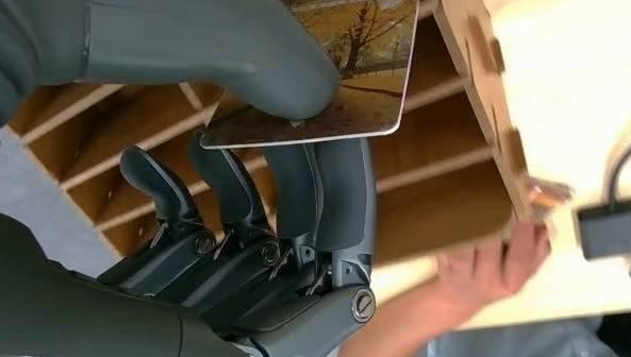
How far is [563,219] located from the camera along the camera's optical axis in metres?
0.377

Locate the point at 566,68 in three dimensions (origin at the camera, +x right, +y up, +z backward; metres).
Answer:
(0.160, 0.070, -0.283)

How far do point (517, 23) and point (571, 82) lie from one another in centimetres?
5.8

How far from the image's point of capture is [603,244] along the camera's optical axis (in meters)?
0.365

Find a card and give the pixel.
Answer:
[353, 57]

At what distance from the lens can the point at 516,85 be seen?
299 millimetres

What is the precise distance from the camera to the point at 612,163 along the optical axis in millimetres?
327

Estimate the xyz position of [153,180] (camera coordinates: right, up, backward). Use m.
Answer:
(-0.057, -0.001, -0.168)

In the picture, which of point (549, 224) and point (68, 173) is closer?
point (68, 173)

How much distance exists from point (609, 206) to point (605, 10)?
16.2 centimetres

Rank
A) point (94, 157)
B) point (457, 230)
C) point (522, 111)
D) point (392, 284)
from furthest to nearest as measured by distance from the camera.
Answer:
point (392, 284)
point (522, 111)
point (94, 157)
point (457, 230)

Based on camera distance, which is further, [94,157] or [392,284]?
[392,284]

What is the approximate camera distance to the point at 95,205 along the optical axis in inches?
9.66

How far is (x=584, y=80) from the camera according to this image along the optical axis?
286 millimetres

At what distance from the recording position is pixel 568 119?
12.16 inches

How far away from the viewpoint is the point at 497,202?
0.178 m

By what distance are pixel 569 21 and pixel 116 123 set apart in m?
0.256

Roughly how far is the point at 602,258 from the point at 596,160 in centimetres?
10.9
